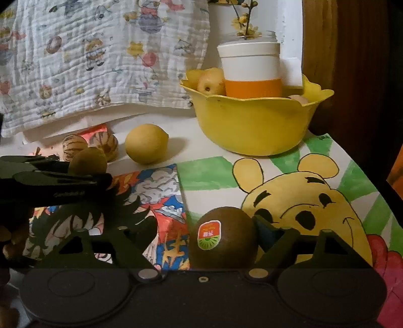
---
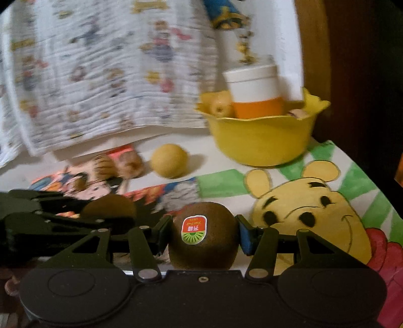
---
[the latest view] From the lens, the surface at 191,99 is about 35 cm away.
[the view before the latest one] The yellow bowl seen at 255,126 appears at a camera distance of 20 cm.
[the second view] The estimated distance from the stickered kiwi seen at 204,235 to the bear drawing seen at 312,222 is 15 cm.
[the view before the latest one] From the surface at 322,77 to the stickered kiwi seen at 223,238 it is 30 cm.
